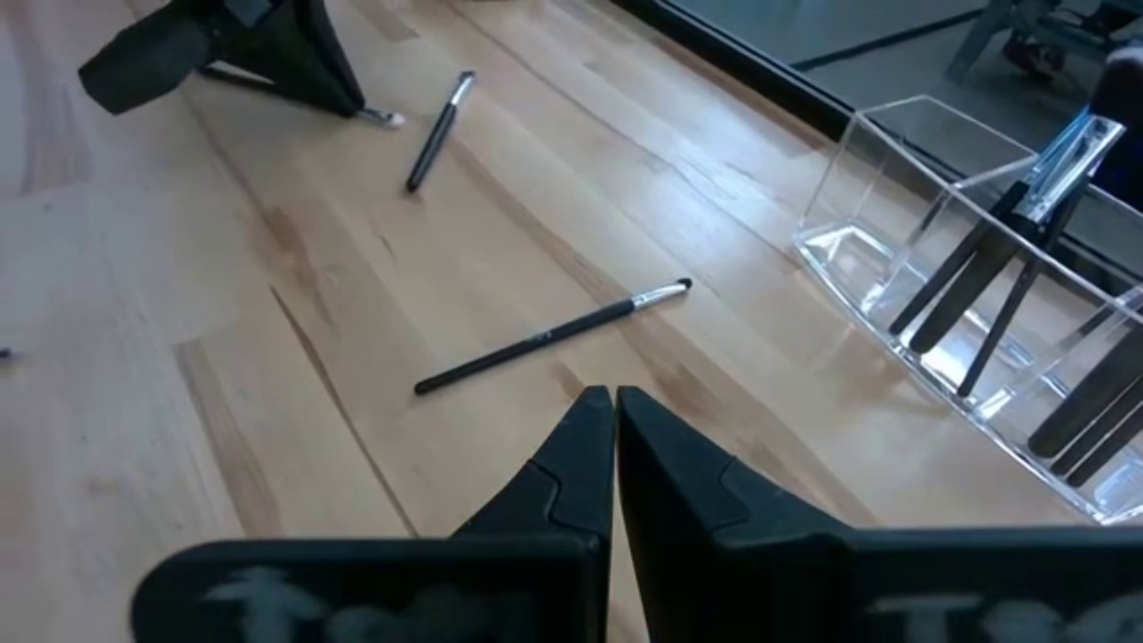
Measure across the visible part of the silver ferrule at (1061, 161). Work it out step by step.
True span ≈ 1.8 cm
Edge pixels: (1048, 149), (1081, 181)
Span in pixels = sqrt((1081 - 1048)^2 + (181 - 149)^2) = 46 px
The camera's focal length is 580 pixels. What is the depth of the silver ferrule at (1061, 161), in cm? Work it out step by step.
Distance = focal length * true span / span in pixels = 580 * 1.8 / 46 = 22.7 cm
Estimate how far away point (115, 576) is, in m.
0.176
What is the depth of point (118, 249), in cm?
26.1
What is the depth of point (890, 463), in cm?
23.3
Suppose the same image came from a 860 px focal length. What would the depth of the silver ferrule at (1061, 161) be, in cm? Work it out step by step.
Distance = focal length * true span / span in pixels = 860 * 1.8 / 46 = 33.7 cm
